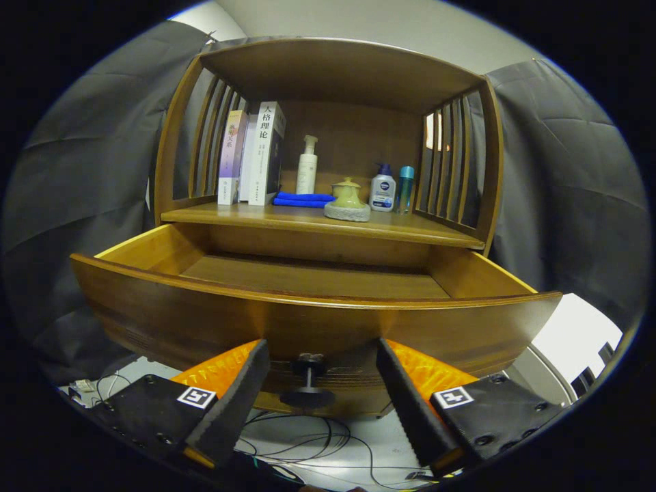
[request] Between the white pump bottle near (307, 165) and the lidded pot near (347, 200), which is at greater depth?
(A) the white pump bottle (B) the lidded pot
[reply] A
[request] Between the drawer near (309, 311) and the small labelled bottle near (383, 188), which is at greater depth?
(A) the drawer (B) the small labelled bottle
[reply] B
[request] Between point (448, 123) and point (461, 306), which is at greater depth?
(A) point (448, 123) (B) point (461, 306)
[reply] A
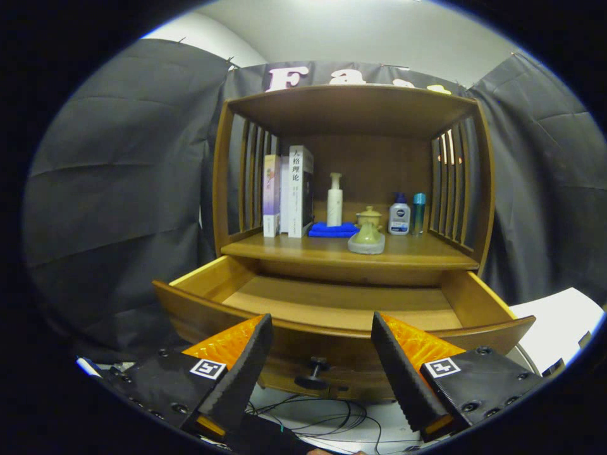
[request] Between point (303, 187) and the shelf near (304, 249), which is at greater depth?
(A) the shelf near (304, 249) (B) point (303, 187)
[reply] B
[request] Between point (313, 194) and point (318, 124), which is at greater depth?
(A) point (318, 124) (B) point (313, 194)
[reply] B
[request] Between point (195, 193) and point (282, 327), which is at greater depth?
(A) point (195, 193) (B) point (282, 327)
[reply] A
